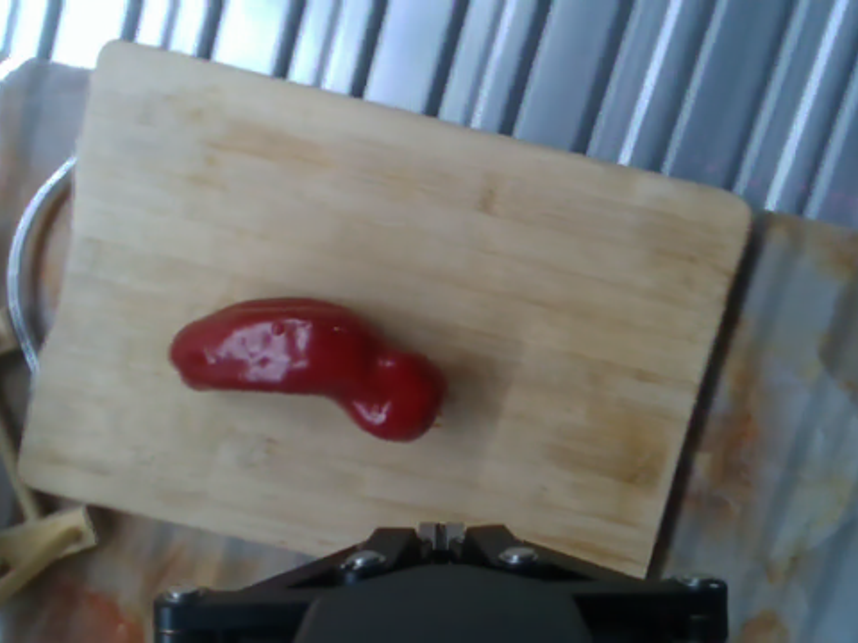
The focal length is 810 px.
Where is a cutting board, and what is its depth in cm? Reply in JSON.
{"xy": [533, 259], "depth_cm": 40.9}
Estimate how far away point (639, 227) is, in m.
0.406
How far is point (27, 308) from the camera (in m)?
0.430
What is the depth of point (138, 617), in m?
0.453
